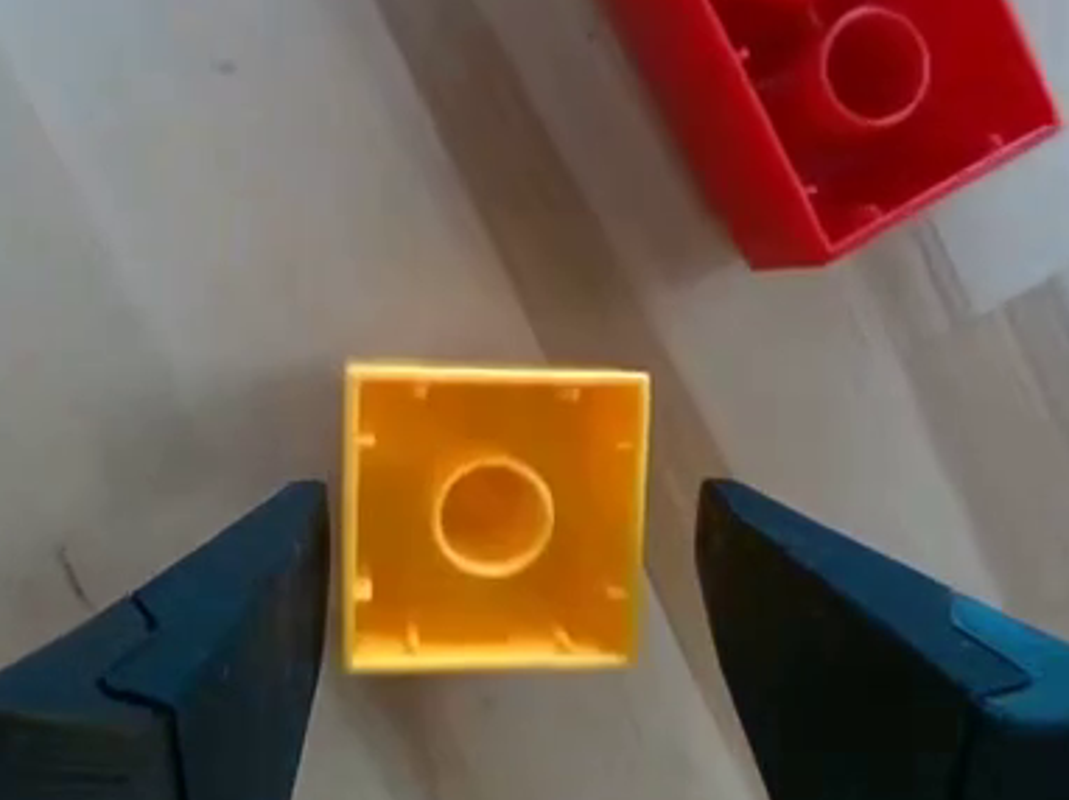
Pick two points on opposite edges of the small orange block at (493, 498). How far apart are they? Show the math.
Real size ≈ 3.2 cm
Edges: (490, 666), (496, 370)
Size in the image = √((496 - 490)² + (666 - 370)²) = 296 px
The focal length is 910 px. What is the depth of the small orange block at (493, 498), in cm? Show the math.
Depth = focal length × real size / size in the image = 910 × 3.2 / 296 = 9.8 cm
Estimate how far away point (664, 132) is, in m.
0.118
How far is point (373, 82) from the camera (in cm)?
11.4
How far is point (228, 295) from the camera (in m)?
0.113
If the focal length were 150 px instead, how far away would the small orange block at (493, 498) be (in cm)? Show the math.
Depth = focal length × real size / size in the image = 150 × 3.2 / 296 = 1.6 cm
